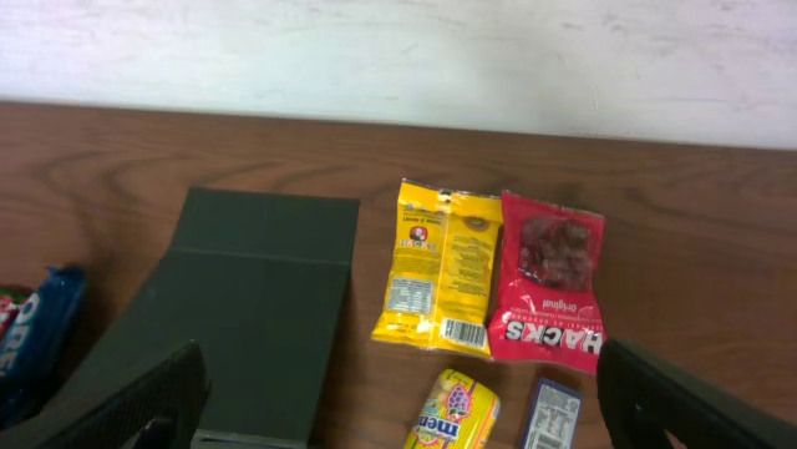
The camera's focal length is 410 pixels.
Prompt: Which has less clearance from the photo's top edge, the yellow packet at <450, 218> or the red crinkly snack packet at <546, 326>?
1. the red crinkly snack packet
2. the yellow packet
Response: 2

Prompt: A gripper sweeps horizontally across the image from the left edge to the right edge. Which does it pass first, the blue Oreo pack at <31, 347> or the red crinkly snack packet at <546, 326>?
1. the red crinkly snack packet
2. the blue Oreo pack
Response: 2

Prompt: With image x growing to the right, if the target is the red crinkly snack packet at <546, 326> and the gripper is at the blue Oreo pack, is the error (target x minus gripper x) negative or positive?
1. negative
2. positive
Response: 2

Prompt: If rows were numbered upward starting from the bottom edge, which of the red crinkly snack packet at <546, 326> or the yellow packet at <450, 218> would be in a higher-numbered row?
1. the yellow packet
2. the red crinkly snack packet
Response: 1

